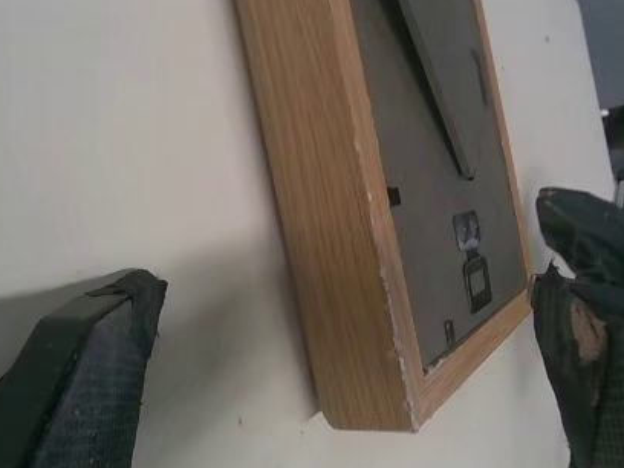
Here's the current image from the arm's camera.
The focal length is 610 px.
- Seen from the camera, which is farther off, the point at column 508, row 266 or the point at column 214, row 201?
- The point at column 508, row 266.
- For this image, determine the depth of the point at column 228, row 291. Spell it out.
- Thirteen centimetres.
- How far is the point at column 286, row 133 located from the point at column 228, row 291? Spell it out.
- Four centimetres.
